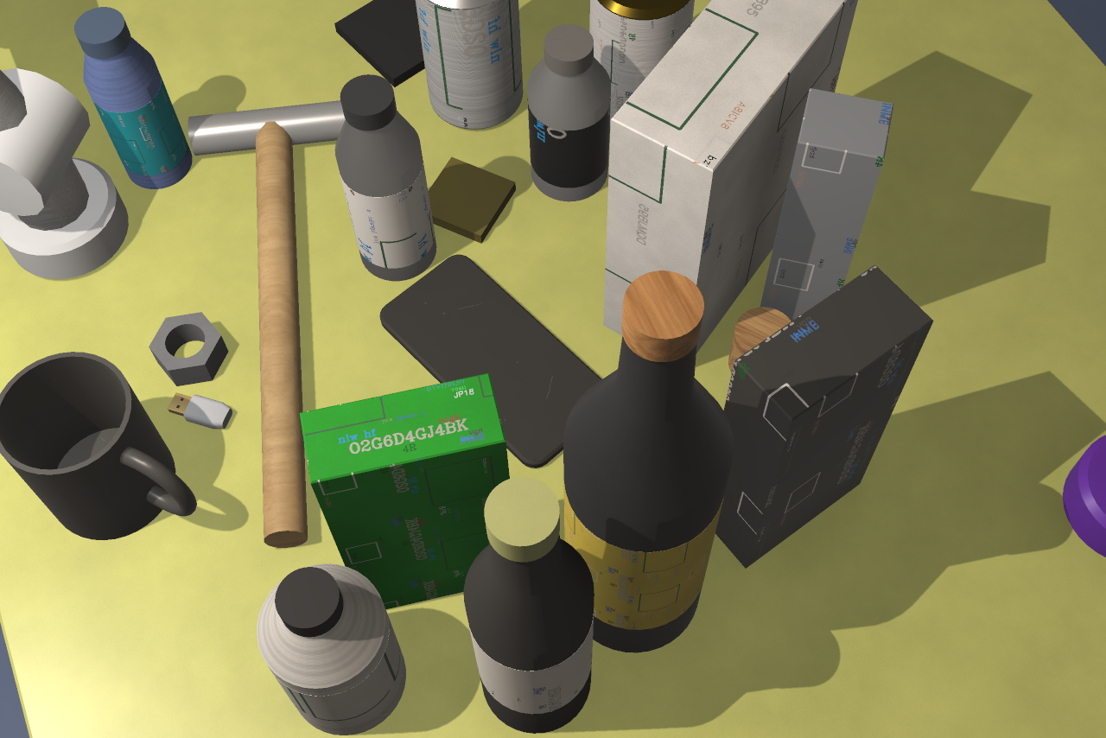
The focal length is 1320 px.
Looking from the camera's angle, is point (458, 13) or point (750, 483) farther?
point (458, 13)

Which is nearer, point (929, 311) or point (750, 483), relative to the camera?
point (750, 483)

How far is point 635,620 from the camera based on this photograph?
68.3 cm

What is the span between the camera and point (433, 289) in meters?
0.841

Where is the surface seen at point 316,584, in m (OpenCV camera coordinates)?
(-0.111, 0.101, 0.616)

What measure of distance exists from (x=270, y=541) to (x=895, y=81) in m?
0.535

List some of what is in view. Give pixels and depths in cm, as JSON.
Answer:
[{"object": "bottle", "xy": [132, 100], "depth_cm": 81.9}]

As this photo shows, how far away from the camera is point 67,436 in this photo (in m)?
0.784

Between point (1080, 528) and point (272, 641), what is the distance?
0.453 m

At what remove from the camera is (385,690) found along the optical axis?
685 mm

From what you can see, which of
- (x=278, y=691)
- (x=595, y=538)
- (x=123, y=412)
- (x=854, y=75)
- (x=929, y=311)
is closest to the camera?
(x=595, y=538)

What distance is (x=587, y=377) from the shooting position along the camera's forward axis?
808 millimetres

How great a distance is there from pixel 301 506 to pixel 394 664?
121 millimetres

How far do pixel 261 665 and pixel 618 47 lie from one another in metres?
0.432

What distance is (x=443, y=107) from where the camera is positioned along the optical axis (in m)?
0.901

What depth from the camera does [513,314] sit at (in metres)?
0.831

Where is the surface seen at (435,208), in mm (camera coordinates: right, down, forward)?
(-78, -106, 872)

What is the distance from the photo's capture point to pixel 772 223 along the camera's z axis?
82.0cm
